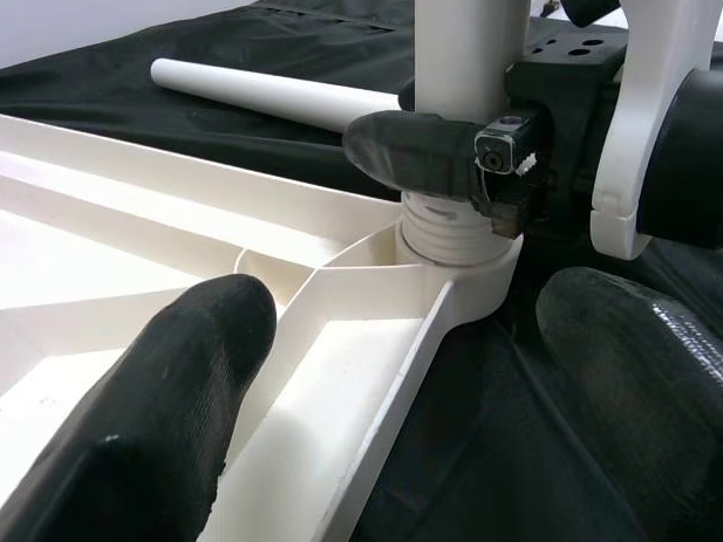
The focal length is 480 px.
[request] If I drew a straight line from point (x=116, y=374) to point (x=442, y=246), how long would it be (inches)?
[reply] 5.6 in
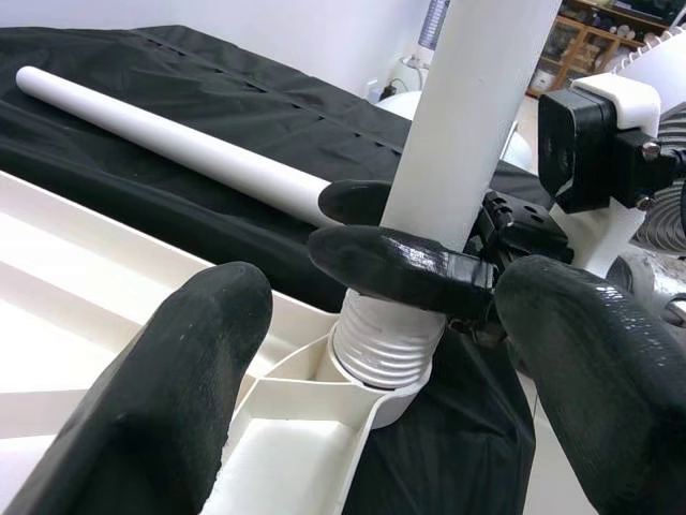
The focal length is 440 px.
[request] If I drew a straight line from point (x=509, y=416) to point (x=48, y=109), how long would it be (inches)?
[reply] 17.2 in
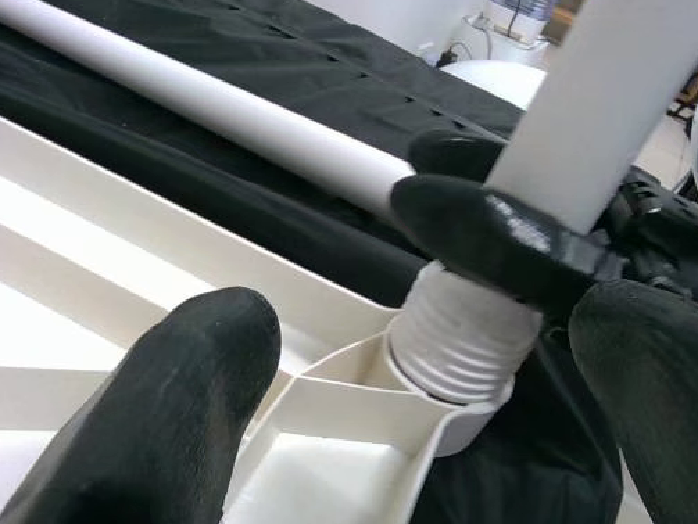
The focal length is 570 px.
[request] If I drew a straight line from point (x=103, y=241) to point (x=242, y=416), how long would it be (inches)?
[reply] 8.0 in
